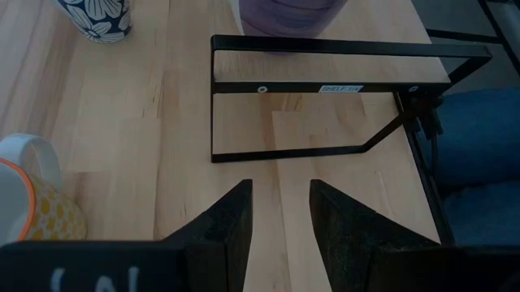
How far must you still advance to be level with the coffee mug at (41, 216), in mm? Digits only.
50

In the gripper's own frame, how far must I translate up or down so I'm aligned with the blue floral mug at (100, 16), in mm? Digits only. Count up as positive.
+97

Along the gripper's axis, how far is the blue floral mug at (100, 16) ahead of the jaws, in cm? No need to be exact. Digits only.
24

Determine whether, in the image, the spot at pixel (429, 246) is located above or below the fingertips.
Below.

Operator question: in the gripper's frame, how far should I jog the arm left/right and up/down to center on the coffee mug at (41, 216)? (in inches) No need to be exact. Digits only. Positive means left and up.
+6, -2

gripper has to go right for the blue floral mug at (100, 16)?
No.

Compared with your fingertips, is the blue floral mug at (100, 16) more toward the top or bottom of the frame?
Top.

